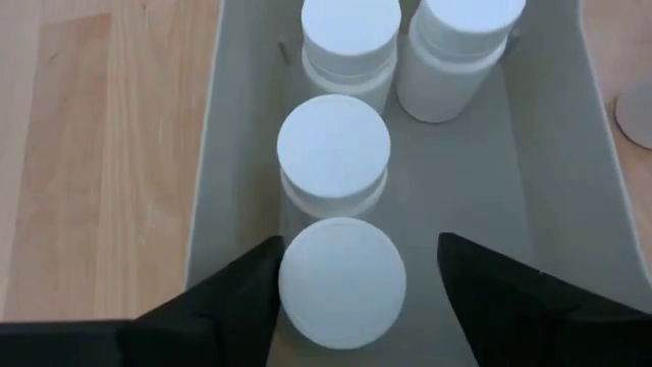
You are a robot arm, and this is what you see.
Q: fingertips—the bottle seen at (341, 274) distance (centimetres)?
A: 2.6
